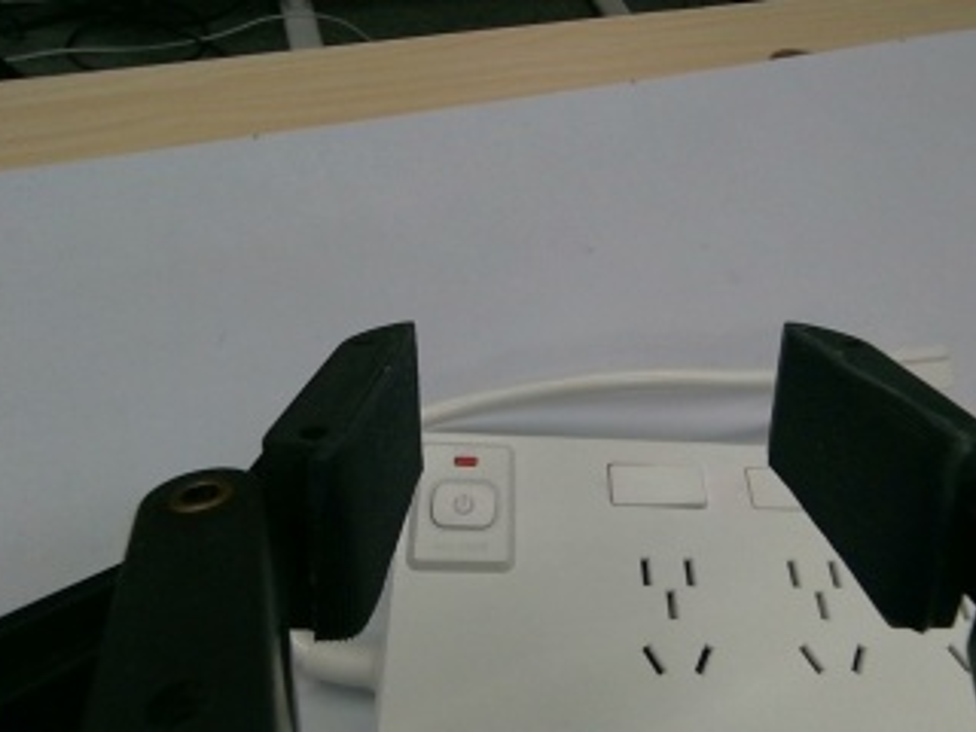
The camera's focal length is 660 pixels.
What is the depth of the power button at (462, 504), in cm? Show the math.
True span ≈ 1.8 cm
Edge pixels: (431, 504), (495, 504)
Span in the image = 495 - 431 = 64 px
Depth = focal length · true span / span in the image = 660 · 1.8 / 64 = 18.6 cm
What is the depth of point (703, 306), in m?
0.280
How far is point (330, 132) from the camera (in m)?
0.313
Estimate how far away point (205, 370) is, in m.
0.234
